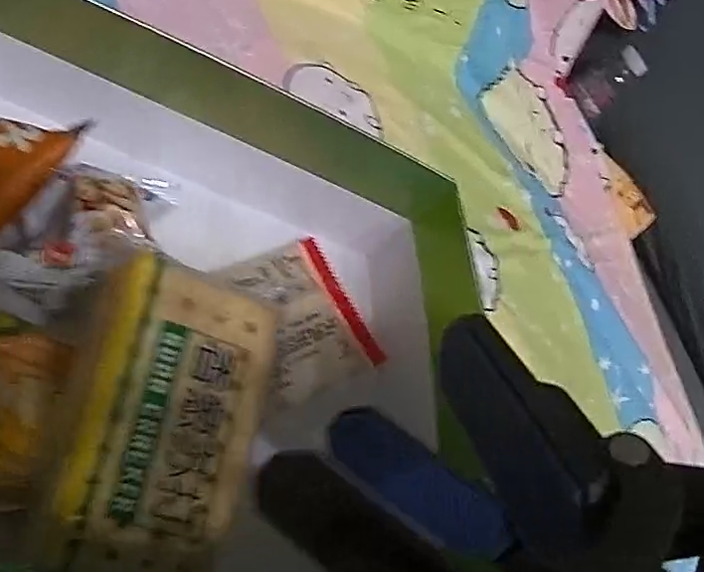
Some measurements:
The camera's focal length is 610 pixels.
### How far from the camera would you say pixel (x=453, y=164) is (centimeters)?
Around 47.3 cm

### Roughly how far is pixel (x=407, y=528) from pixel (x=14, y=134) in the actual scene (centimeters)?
Around 15.9 cm

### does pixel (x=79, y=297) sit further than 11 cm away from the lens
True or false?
True

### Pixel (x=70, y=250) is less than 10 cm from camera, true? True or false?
False

